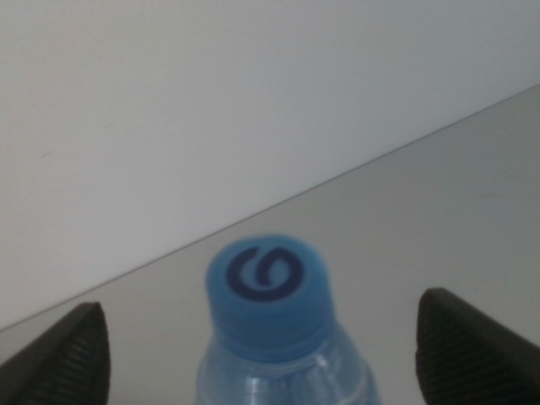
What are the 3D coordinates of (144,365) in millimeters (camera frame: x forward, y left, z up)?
(311, 77, -100)

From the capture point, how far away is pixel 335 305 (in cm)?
33.9

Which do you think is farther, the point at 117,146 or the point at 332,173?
the point at 332,173

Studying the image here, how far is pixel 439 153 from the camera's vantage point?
480mm

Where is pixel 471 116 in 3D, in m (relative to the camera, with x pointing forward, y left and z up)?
(0.531, -0.206, 0.088)

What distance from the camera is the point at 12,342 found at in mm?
330

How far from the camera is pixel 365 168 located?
1.545 ft

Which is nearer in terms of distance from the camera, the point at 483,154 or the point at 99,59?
the point at 99,59

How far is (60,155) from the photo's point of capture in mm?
308

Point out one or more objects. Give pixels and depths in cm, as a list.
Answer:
- blue cap (268,286): 35.8 cm

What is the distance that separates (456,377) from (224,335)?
0.787 ft

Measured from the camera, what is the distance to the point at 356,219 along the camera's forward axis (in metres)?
0.411

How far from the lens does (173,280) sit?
36.9 centimetres

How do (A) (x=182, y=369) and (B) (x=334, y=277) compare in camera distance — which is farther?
(B) (x=334, y=277)

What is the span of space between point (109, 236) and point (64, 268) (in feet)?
0.120

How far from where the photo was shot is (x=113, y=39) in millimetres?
292

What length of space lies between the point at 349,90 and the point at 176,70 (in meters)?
0.153

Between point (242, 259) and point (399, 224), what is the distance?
12.6cm
